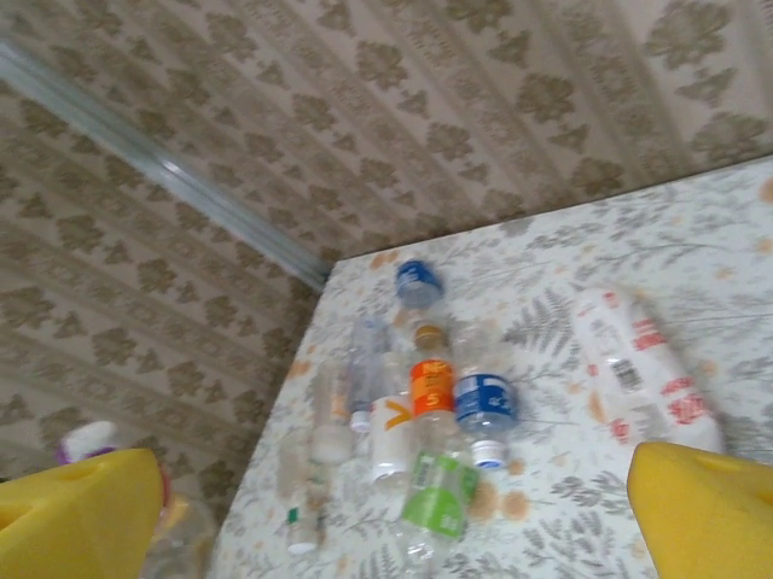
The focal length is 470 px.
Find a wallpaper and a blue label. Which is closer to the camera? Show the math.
Wallpaper: at (146, 322), depth ~ 82.4 cm
Blue label: at (481, 392), depth ~ 50.5 cm
Depths: 50.5 < 82.4
Closer: blue label
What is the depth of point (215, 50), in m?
0.61
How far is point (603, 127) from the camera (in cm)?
53.8
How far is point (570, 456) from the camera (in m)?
0.46
